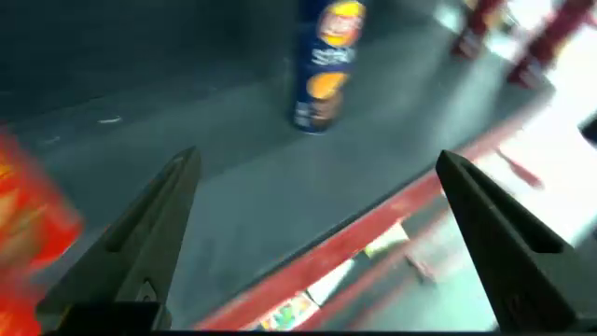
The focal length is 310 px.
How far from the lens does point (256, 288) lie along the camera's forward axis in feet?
0.960

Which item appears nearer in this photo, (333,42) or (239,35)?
(333,42)

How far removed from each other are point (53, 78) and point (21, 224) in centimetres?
19.3

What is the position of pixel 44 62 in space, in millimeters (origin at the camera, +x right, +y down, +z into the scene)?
(-283, -124, 338)

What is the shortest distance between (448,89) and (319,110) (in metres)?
0.281

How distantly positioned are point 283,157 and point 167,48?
0.679ft

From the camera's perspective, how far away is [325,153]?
41.4 cm

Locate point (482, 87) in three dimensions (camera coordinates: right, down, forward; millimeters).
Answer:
(333, -157, 555)

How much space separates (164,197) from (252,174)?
0.938 feet

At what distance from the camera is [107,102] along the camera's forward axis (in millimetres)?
429

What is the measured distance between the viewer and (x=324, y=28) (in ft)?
1.081

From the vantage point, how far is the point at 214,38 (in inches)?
16.71

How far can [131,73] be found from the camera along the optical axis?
393 millimetres

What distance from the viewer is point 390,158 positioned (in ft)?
1.370

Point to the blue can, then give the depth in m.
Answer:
(322, 75), 0.369 m

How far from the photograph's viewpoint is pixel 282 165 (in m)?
0.395

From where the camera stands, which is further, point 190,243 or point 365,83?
point 365,83

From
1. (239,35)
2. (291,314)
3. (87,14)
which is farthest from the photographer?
(291,314)
